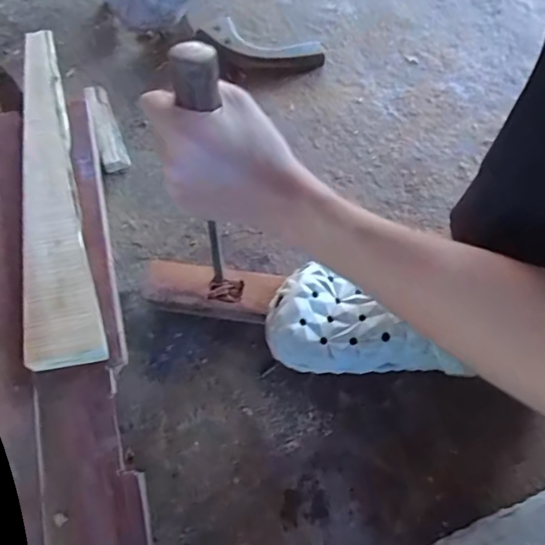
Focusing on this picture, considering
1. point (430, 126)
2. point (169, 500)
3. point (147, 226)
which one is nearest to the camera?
point (169, 500)

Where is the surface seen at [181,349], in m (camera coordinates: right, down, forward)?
(-0.095, 0.081, 0.497)

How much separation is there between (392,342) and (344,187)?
0.748 ft

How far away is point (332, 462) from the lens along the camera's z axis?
1.516 feet

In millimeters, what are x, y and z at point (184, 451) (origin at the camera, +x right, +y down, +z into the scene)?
(-85, 173, 460)

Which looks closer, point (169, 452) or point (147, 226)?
point (169, 452)

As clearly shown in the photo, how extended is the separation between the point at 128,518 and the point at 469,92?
634 mm

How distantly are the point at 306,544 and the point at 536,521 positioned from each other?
7.71 inches

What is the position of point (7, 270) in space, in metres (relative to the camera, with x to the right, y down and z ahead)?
(-0.238, -0.002, 0.428)

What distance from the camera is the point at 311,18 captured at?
2.276 ft

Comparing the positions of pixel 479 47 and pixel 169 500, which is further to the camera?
pixel 479 47

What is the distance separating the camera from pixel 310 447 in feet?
1.531

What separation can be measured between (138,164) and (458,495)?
50.3cm

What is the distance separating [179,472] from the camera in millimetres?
452

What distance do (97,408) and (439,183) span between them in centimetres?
45.5

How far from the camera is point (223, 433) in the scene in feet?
1.535

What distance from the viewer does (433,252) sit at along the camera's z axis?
308 millimetres

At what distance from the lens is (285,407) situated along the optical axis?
0.479m

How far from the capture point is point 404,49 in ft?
2.195

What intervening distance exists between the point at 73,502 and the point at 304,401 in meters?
0.223

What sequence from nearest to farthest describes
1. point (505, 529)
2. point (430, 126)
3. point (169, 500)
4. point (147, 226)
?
point (505, 529)
point (169, 500)
point (147, 226)
point (430, 126)

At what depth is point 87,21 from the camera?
26.01 inches
